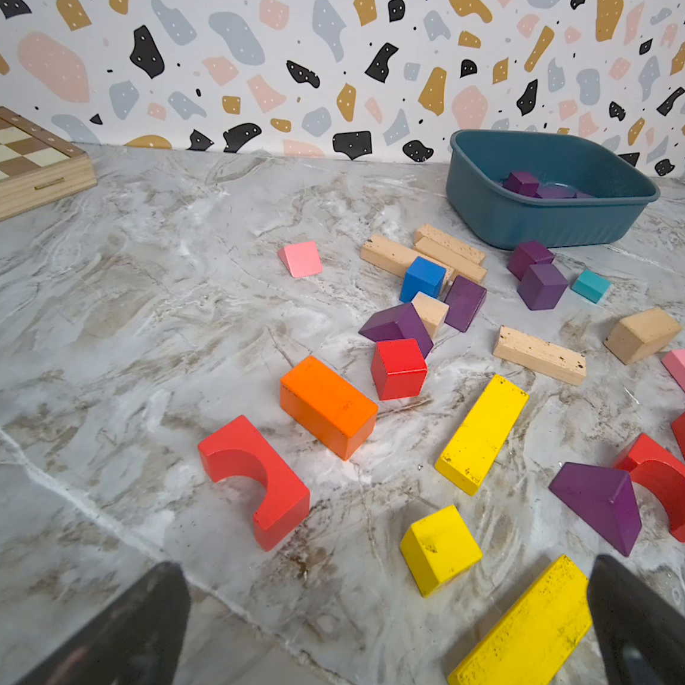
Q: For the yellow cube, is its width over 7.2 cm? Reply YES or NO.
A: NO
Q: The storage bin and the yellow cube: which is further from the camera?
A: the storage bin
